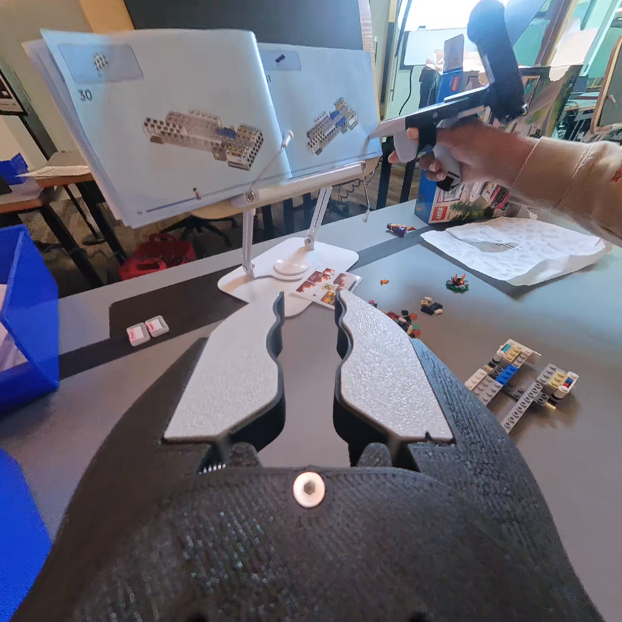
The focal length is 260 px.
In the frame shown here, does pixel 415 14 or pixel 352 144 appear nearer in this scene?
pixel 352 144

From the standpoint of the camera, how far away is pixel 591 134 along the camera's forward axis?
32.57 inches

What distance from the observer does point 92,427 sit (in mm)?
254

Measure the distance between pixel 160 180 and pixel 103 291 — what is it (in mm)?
298

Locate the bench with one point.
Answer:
[538, 471]

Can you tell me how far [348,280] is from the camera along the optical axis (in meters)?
0.43

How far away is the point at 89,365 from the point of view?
0.31 meters

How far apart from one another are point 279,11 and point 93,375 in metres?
0.45

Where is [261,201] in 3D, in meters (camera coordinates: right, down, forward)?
(-0.055, -0.123, 0.293)

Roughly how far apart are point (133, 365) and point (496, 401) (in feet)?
1.32

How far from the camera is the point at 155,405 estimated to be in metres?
0.07

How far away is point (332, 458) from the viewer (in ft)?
0.74

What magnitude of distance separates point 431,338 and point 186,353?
0.31 meters

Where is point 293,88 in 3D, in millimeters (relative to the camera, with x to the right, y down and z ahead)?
(-20, -253, 297)

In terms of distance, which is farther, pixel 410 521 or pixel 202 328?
pixel 202 328

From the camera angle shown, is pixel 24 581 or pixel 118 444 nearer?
pixel 118 444

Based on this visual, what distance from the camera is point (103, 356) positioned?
0.32m

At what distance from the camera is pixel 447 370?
3.22 inches
